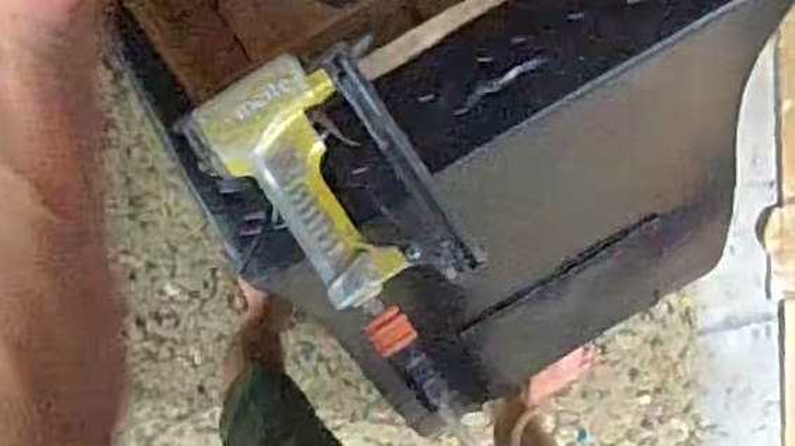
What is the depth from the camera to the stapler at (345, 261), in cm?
57.8
